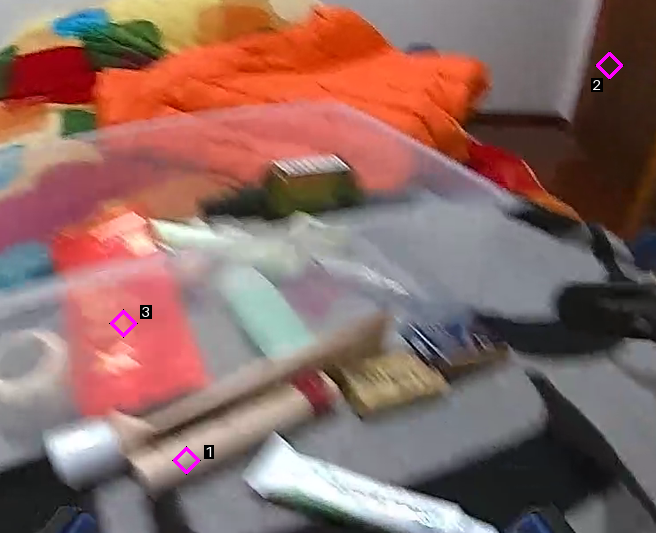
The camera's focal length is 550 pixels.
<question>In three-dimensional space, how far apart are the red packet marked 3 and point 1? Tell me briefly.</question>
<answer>roughly 0.05 metres</answer>
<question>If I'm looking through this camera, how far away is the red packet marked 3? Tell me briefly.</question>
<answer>The depth is 0.17 metres.</answer>
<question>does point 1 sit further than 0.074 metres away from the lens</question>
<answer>yes</answer>
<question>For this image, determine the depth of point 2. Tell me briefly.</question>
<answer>Its depth is about 2.06 metres.</answer>
